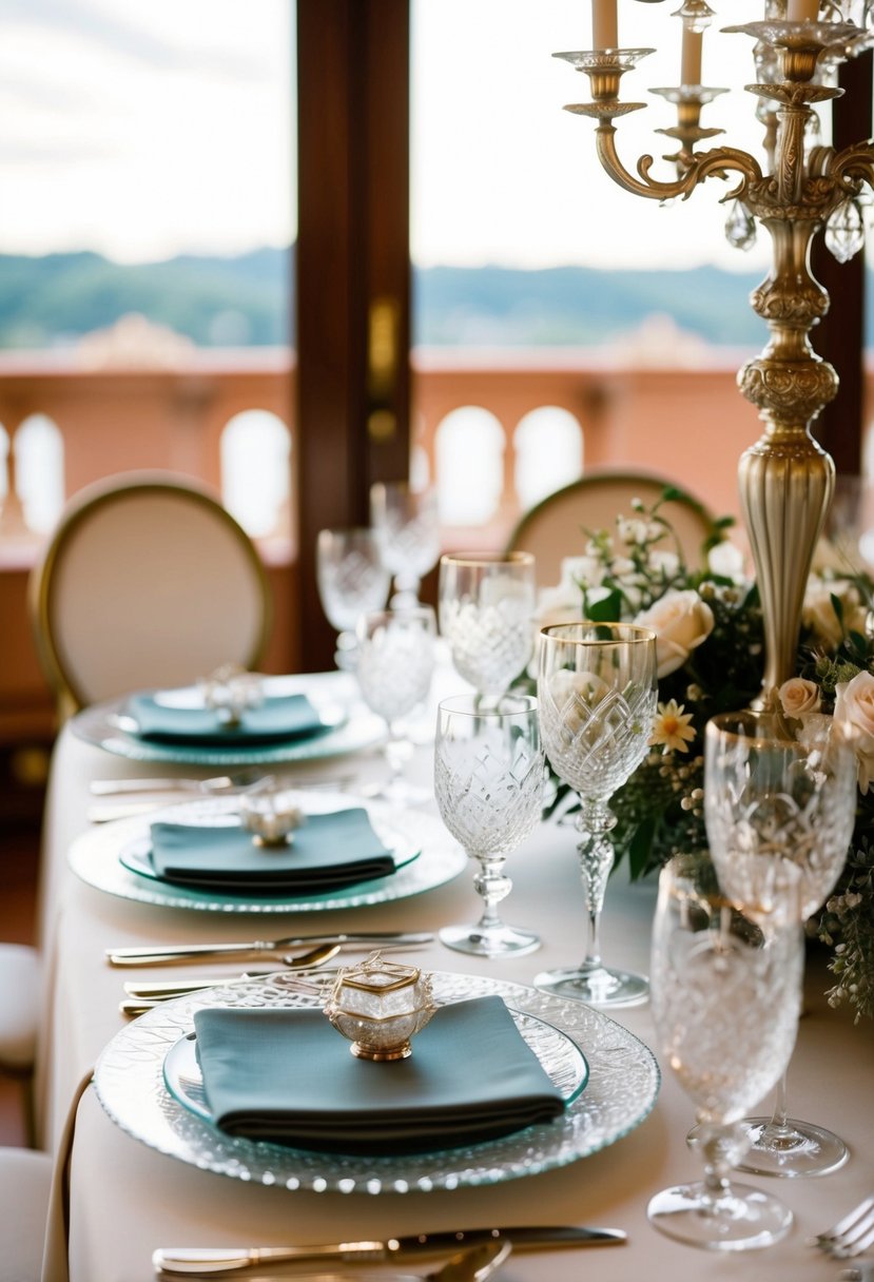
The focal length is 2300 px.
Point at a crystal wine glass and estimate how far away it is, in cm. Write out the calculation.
Location: (761, 835)
Edge pixels: (773, 716), (792, 1173)
Size in the image = √((792 - 773)² + (1173 - 716)²) = 457 px
Physical size ≈ 25.0 cm
Depth = focal length · physical size / size in the image = 2300 · 25.0 / 457 = 125.8 cm
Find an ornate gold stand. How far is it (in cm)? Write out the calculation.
Location: (780, 297)
Edge pixels: (739, 31), (771, 698)
Size in the image = √((771 - 739)² + (698 - 31)²) = 668 px
Physical size ≈ 45.4 cm
Depth = focal length · physical size / size in the image = 2300 · 45.4 / 668 = 156.3 cm
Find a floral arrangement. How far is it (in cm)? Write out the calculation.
Location: (731, 681)
Edge pixels: (635, 504), (873, 1012)
Size in the image = √((873 - 635)² + (1012 - 504)²) = 561 px
Physical size ≈ 40.5 cm
Depth = focal length · physical size / size in the image = 2300 · 40.5 / 561 = 166.0 cm
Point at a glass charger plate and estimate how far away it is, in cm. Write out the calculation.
Location: (406, 1172)
Edge pixels: (99, 1099), (653, 1099)
Size in the image = 653 - 99 = 554 px
Physical size ≈ 30.3 cm
Depth = focal length · physical size / size in the image = 2300 · 30.3 / 554 = 125.8 cm
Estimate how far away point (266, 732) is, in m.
2.108
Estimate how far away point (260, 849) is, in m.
1.728
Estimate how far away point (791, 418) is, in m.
1.573
